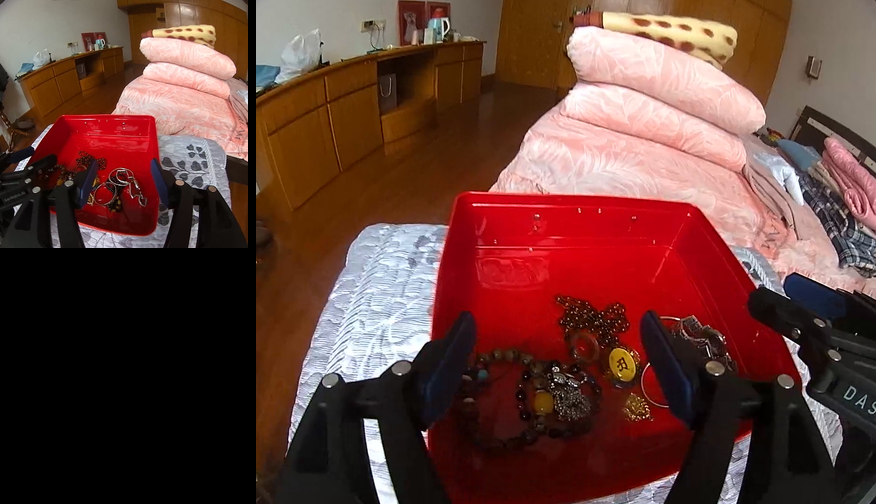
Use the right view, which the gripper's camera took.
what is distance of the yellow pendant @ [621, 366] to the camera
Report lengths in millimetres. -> Roughly 194 millimetres.
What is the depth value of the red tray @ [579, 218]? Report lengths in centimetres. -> Close to 26.5 centimetres.
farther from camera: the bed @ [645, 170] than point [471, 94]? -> no
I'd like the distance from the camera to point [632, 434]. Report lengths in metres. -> Point [632, 434] sits about 0.160 metres away.
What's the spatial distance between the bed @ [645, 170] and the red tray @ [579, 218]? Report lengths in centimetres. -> I get 44.8 centimetres.
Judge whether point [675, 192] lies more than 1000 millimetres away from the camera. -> no
